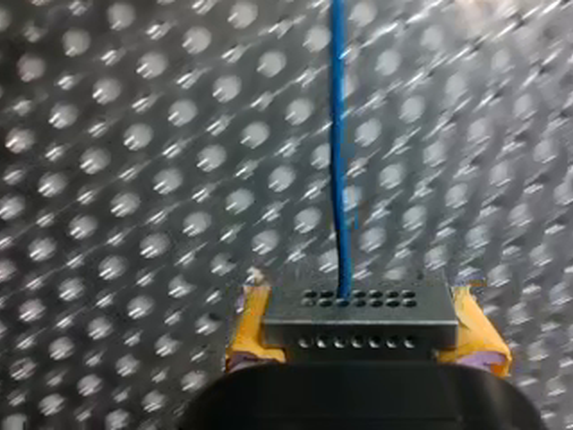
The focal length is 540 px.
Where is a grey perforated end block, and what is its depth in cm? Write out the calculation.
Location: (393, 323)
Opposite edges: (265, 317), (455, 317)
Apparent size = 455 - 265 = 190 px
True size: about 4.0 cm
Distance = focal length * true size / apparent size = 540 * 4.0 / 190 = 11.4 cm
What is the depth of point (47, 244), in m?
0.218
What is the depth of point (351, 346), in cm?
11.2
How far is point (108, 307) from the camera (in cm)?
22.6
